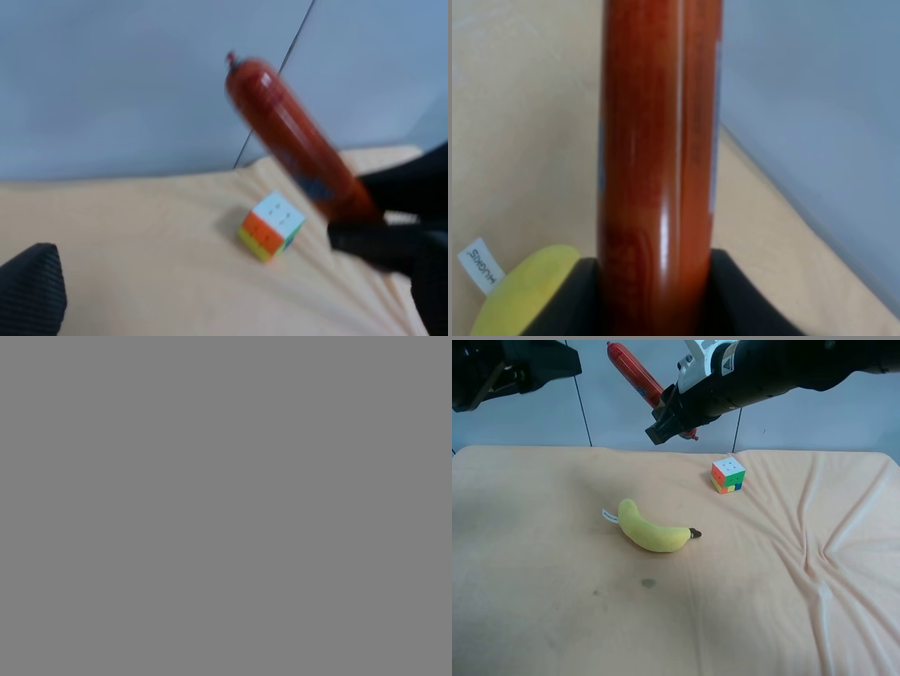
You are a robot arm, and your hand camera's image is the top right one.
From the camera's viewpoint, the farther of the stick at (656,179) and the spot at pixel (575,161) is the spot at pixel (575,161).
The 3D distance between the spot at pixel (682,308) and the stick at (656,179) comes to 3 cm.
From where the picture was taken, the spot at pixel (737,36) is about 44 cm away.
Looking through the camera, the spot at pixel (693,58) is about 9 cm away.
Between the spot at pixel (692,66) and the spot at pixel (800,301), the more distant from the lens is the spot at pixel (800,301).
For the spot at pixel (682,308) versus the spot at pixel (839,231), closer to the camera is the spot at pixel (682,308).
